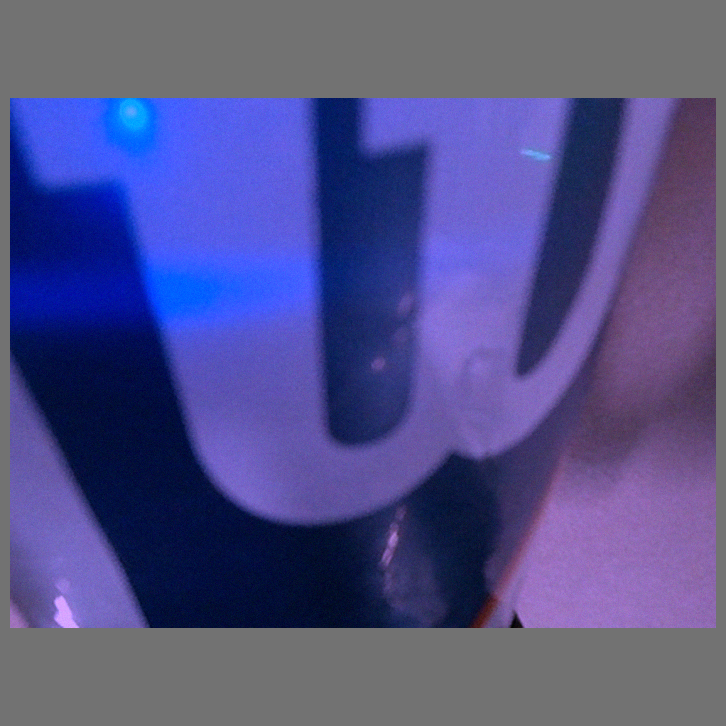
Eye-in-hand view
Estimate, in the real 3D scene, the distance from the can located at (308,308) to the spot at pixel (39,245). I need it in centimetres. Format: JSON {"result_cm": 2.8}
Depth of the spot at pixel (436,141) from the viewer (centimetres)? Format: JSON {"result_cm": 7.7}
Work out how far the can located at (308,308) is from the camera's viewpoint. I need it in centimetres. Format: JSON {"result_cm": 7.3}
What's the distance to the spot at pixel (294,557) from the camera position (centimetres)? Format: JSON {"result_cm": 7.8}
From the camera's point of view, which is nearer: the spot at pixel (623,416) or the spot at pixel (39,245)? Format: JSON {"result": "spot at pixel (39,245)"}
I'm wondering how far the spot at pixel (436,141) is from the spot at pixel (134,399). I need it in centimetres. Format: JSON {"result_cm": 4.5}
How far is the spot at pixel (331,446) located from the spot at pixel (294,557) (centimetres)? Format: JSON {"result_cm": 1.4}
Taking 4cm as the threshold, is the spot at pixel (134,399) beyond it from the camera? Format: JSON {"result": true}
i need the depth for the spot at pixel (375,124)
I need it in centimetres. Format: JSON {"result_cm": 7.3}
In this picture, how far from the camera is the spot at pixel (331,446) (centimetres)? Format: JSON {"result_cm": 7.6}
